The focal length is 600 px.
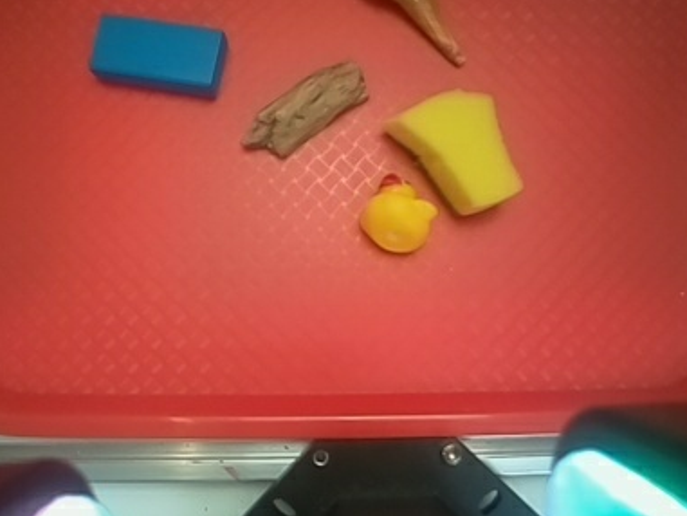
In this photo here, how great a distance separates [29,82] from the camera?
0.953ft

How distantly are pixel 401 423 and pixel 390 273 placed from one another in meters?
0.070

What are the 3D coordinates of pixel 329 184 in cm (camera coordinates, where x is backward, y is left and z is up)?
(-28.9, 0.7, 3.5)

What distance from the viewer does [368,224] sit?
0.270 m

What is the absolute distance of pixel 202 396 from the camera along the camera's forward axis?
0.275 meters

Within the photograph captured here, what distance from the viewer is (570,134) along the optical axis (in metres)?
0.297

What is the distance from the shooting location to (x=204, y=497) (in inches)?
10.70

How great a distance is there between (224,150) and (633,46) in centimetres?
21.5

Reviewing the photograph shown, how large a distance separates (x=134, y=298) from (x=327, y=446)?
11.4 centimetres

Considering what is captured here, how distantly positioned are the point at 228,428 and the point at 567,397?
6.18 inches

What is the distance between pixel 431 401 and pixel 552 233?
10.1 cm

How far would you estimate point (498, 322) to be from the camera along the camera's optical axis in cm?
28.4

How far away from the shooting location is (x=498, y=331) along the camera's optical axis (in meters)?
0.283

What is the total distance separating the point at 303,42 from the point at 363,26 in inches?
1.21

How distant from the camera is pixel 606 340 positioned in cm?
28.5

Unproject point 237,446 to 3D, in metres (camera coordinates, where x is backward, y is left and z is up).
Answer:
(-0.273, 0.050, -0.088)

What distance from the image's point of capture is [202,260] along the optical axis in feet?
0.926

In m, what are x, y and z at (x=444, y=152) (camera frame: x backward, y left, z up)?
(-0.264, -0.044, 0.046)
